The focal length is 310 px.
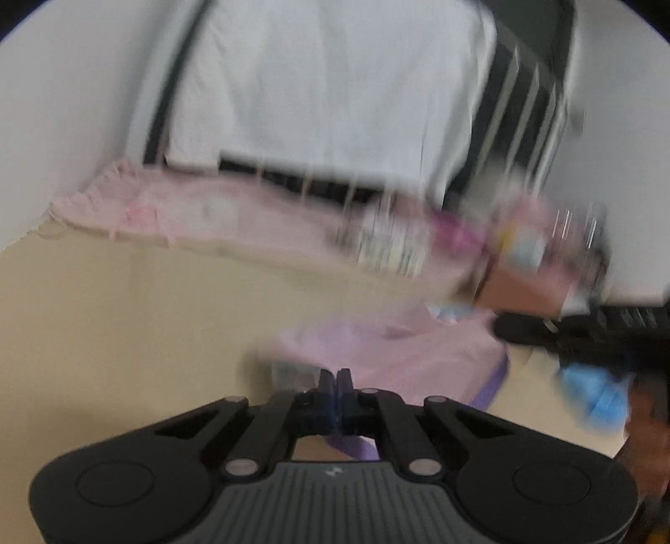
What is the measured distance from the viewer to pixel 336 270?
0.547 metres

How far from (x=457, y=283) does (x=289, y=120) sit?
559mm

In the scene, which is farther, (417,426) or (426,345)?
(426,345)

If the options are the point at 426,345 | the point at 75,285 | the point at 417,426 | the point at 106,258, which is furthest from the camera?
the point at 106,258

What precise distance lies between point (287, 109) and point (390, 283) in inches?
18.63

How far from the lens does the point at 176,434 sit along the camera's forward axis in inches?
2.94

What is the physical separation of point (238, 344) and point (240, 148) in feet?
1.818

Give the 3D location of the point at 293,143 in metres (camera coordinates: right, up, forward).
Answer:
(-0.103, 0.382, 0.676)

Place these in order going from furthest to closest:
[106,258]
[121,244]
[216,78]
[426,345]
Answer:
[216,78]
[121,244]
[106,258]
[426,345]

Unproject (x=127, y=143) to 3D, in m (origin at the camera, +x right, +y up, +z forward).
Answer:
(-0.587, 0.448, 0.645)

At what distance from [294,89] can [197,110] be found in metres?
0.231

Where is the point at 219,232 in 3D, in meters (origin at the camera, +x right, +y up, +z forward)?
(-0.193, 0.115, 0.482)

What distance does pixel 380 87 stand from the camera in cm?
64.4

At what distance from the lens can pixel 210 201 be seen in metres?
0.528

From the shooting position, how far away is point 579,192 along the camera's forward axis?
920mm

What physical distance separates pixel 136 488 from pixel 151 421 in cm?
15.2

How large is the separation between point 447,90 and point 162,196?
782mm

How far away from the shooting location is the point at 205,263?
0.404 meters

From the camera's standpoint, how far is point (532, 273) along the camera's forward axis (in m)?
0.538

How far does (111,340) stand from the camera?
0.215 m

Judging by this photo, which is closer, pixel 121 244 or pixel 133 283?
pixel 133 283

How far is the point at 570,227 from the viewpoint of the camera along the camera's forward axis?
59.3cm

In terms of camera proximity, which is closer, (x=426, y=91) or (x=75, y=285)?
(x=75, y=285)
